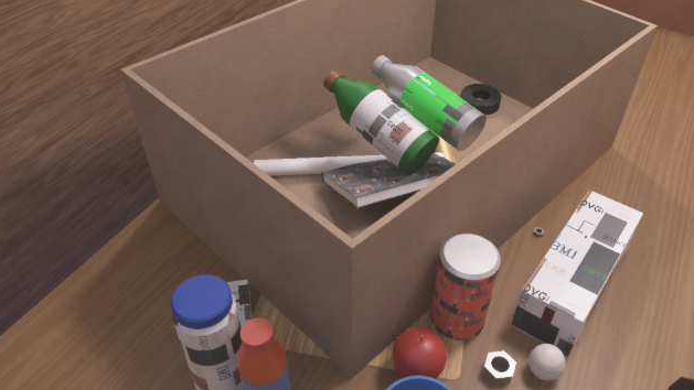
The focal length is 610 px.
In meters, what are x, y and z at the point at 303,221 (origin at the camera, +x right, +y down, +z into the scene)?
(-0.040, 0.026, 0.576)

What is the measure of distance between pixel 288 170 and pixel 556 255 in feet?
1.333

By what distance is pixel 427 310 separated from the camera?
2.440 feet

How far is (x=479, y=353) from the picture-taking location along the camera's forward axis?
70.3 centimetres

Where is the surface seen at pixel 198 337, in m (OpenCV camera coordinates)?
(-0.138, 0.133, 0.576)

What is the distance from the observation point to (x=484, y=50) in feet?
3.516

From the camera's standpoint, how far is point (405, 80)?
82.9cm

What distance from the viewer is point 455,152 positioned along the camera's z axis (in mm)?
966

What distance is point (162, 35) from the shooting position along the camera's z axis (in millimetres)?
1039

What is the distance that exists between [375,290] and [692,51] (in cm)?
99.0

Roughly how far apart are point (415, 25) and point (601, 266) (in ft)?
1.913

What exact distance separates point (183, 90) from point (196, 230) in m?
0.188

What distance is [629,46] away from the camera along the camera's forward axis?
78.9cm

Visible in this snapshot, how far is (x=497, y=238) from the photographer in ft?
2.611

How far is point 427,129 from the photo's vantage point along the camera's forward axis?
32.30 inches

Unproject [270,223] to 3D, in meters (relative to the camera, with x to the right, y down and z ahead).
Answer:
(-0.079, 0.029, 0.635)

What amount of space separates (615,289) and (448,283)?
0.871 feet

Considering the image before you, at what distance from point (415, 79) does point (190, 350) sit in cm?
45.6
